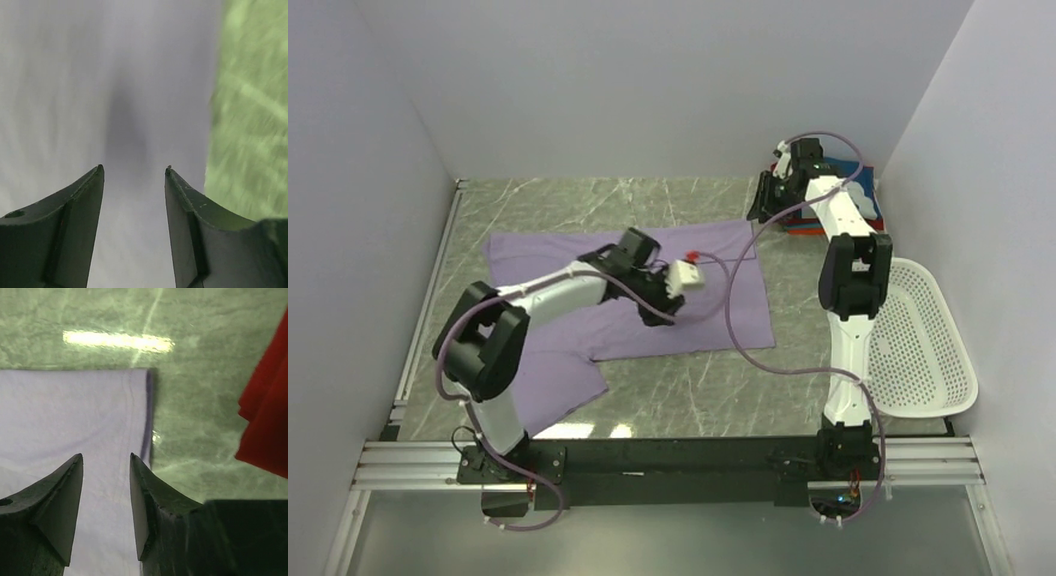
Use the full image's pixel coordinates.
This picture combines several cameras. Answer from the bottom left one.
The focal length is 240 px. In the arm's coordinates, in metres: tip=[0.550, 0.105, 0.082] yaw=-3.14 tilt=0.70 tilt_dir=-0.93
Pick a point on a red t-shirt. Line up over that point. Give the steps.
Red t-shirt: pixel (274, 402)
Where the gripper would land: (140, 431)
Gap right in the image: about 0.085 m
Gap up in the image: about 0.042 m
Image right, in the arm's axes = (cos(yaw), sin(yaw)) = (cos(-3.14), sin(-3.14)) = (-1.000, -0.002)
Image up, in the arm's axes = (-sin(yaw), cos(yaw)) = (0.002, -1.000)
Move = gap right * image right + gap up * image up = 0.085 * (-1.000, -0.002) + 0.042 * (0.002, -1.000) = (-0.085, -0.042) m
New position = tip + move = (0.550, 0.105) + (-0.085, -0.042) = (0.465, 0.063) m
Length of the move = sqrt((-0.085)^2 + (-0.042)^2) = 0.095 m
Lined up to begin with (within 0.02 m)? 0.095 >= 0.02, so no
